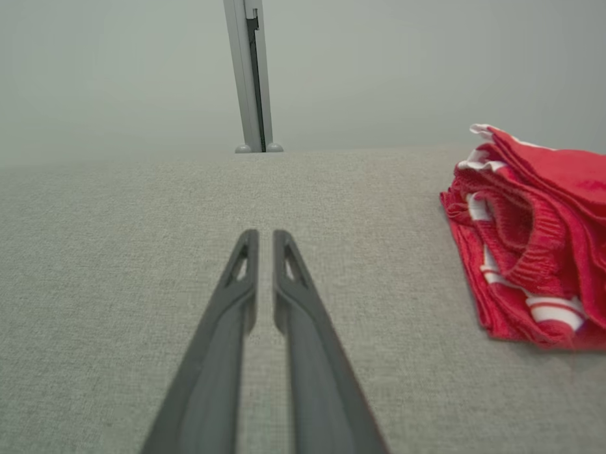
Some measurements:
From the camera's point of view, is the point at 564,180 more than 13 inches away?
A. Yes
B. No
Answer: B
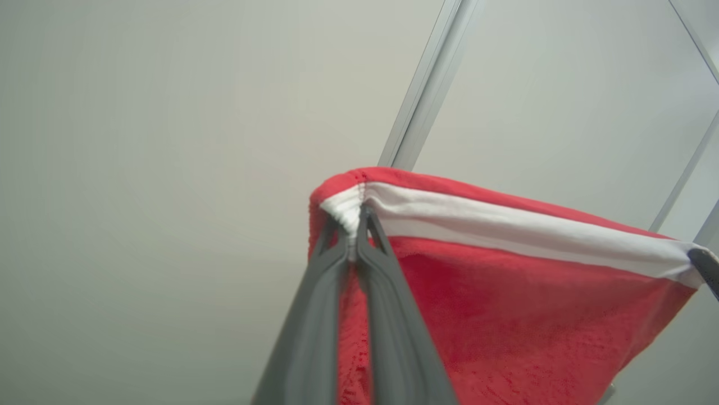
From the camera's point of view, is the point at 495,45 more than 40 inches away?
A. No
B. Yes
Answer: A
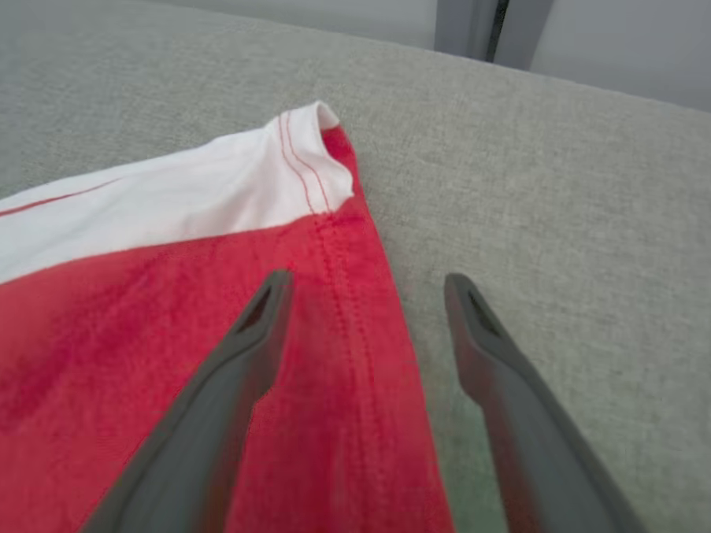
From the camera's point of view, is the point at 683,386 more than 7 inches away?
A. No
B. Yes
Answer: A
